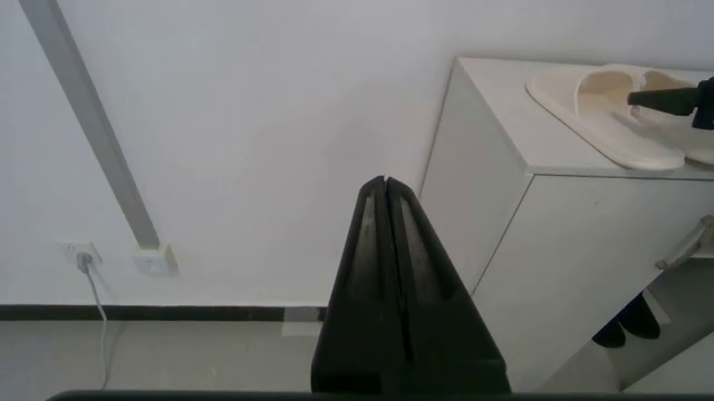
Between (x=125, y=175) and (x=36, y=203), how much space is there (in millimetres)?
223

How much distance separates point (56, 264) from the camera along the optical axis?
0.875m

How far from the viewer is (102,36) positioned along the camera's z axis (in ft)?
1.829

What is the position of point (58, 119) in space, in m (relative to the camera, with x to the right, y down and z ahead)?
(-0.517, -0.150, 0.636)

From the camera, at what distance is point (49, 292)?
939 mm

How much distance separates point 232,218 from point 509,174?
1.979ft

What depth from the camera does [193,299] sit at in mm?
998

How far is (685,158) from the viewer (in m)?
0.407

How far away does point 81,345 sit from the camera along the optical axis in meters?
0.978

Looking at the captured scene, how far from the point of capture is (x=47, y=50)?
0.550 meters

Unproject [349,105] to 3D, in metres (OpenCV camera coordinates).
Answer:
(-0.005, -0.180, 0.656)

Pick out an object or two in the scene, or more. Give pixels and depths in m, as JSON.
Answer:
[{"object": "cabinet", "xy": [480, 189], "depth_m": 0.499}, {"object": "cream slippers", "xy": [608, 106], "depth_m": 0.451}]

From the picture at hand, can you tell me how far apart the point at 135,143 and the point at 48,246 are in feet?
1.299

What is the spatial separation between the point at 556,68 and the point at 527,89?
4.5cm

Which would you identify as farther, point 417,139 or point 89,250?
point 89,250

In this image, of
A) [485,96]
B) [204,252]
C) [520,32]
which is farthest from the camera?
[204,252]

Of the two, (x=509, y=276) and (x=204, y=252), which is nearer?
(x=509, y=276)

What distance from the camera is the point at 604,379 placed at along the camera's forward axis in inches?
36.90
